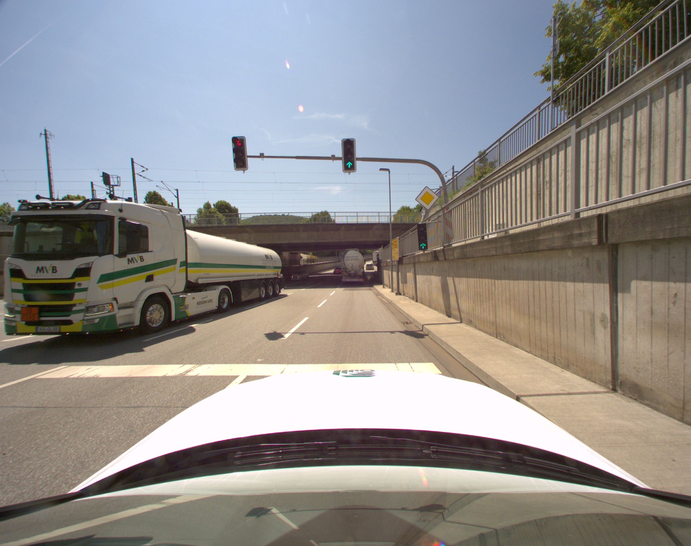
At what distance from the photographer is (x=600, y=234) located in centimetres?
283

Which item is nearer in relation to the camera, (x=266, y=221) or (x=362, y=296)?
(x=362, y=296)

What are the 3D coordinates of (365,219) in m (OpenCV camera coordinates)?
(1.65, -5.57, 27.90)

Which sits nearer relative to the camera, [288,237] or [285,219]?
[285,219]

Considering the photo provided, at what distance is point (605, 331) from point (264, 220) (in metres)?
26.7

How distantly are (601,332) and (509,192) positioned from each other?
2.75 metres

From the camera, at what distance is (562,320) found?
11.6ft

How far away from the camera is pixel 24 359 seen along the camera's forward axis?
5.13 meters

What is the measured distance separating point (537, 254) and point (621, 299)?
129 cm

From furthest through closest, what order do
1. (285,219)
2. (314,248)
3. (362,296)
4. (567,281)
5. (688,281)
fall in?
(314,248)
(285,219)
(362,296)
(567,281)
(688,281)

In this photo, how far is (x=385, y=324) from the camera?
7760 millimetres

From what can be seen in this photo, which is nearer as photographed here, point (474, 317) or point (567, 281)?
point (567, 281)

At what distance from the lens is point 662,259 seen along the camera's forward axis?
7.80ft

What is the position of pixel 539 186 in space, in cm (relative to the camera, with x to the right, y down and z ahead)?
(290, -129, 396)

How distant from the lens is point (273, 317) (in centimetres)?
956

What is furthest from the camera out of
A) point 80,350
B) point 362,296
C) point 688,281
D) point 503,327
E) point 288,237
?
point 288,237

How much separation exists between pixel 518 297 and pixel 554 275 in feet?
3.12

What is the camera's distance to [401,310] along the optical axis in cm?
1016

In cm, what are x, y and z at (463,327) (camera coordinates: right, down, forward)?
(278, 136, 633)

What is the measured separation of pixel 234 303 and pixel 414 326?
803 cm

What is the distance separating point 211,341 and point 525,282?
6627 mm

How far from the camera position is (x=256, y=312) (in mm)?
10859

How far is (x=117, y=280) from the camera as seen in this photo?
623cm
